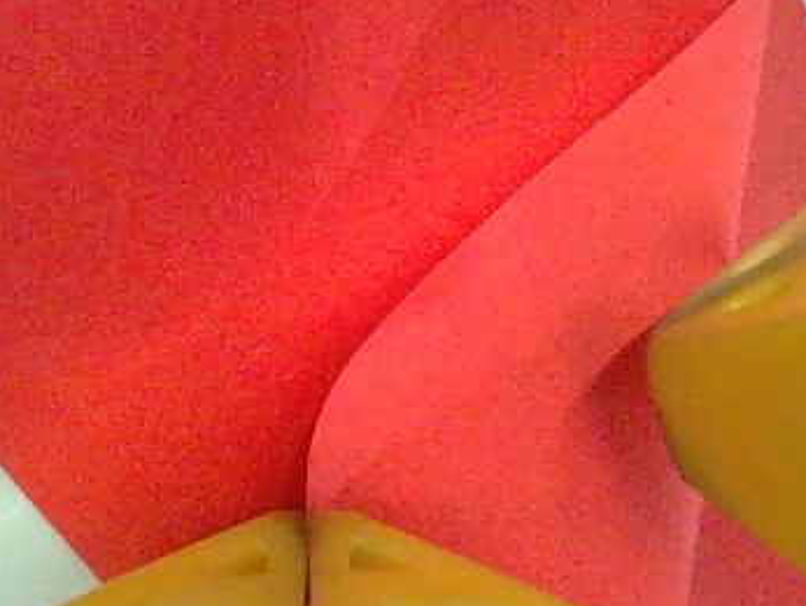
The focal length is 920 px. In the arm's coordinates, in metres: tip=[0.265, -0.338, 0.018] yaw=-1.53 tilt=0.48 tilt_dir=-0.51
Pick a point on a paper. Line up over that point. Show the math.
Paper: at (140, 10)
Spot straight below the gripper: (304, 552)
Error right in the picture ≈ -0.016 m
Error up in the picture ≈ 0.056 m
Picture right, in the arm's axes = (cos(yaw), sin(yaw)) = (cos(-1.53), sin(-1.53)) = (0.041, -0.999)
Picture up, in the arm's axes = (-sin(yaw), cos(yaw)) = (0.999, 0.041)
Move = error right × picture right + error up × picture up = -0.016 × (0.041, -0.999) + 0.056 × (0.999, 0.041) = (0.055, 0.018) m
Goal = tip + move = (0.265, -0.338) + (0.055, 0.018) = (0.320, -0.320) m
Length of the move = √(0.055² + 0.018²) = 0.058 m
Lined up before moving (within 0.02 m)? 0.058 ≥ 0.02, so no
